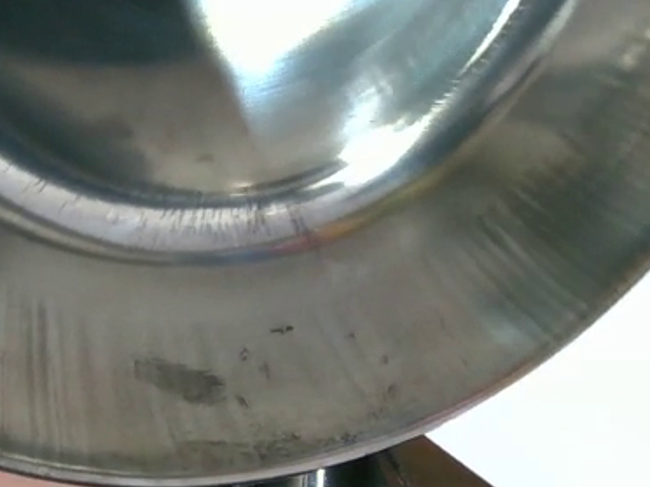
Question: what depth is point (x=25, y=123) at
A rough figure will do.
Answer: approx. 4 inches

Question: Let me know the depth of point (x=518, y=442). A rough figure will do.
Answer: approx. 21 inches

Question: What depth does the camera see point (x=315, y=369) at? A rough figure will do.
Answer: approx. 4 inches

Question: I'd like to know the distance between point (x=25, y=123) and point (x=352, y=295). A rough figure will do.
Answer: approx. 2 inches

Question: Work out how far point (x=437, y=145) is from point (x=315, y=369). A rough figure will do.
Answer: approx. 2 inches

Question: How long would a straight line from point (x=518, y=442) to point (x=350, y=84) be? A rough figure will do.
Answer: approx. 18 inches

